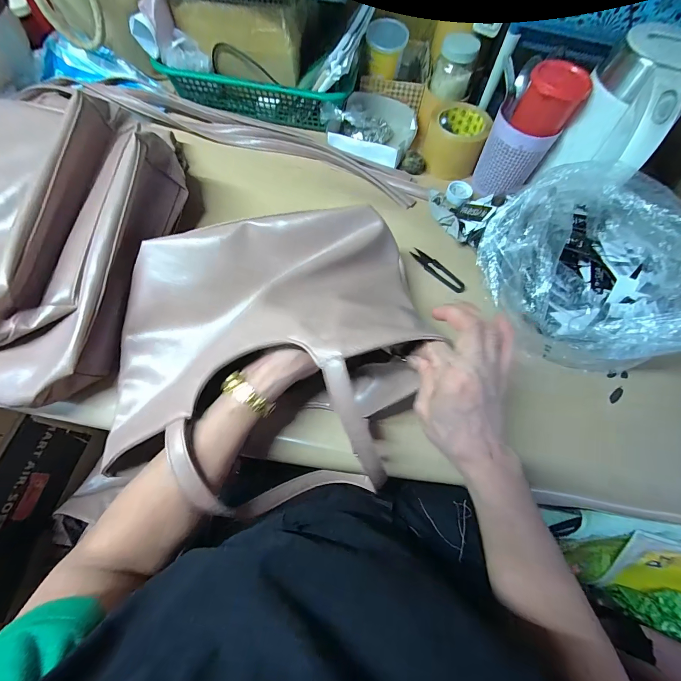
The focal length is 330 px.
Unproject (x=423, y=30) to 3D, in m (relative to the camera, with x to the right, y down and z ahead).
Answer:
(0.164, -0.609, 0.648)

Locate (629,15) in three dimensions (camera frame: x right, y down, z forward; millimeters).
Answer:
(398, -448, 455)

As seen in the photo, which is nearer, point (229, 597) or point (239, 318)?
point (229, 597)

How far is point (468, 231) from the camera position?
0.513 meters

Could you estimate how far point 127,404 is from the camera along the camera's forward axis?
1.265ft

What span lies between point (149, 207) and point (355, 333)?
1.151 ft

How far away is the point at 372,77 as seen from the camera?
23.66 inches

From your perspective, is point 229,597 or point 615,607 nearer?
point 229,597

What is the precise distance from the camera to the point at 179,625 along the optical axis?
195 millimetres

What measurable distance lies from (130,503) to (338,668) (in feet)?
0.714

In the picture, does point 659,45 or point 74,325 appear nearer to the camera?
point 74,325

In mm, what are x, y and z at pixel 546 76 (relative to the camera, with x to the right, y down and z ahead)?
(275, -351, 440)

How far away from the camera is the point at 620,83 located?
43.2 centimetres

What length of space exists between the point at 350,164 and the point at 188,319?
1.229 feet

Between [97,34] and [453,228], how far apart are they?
0.690 metres

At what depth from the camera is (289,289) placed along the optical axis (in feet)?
1.177

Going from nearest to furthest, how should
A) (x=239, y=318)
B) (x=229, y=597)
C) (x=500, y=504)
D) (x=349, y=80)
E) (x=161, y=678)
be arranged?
(x=161, y=678) → (x=229, y=597) → (x=500, y=504) → (x=239, y=318) → (x=349, y=80)

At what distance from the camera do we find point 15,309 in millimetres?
357

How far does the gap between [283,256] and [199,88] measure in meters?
0.449

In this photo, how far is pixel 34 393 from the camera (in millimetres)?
344

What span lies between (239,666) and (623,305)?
53.6cm

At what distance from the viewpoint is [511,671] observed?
0.192m

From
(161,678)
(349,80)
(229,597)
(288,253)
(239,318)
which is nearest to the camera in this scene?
(161,678)
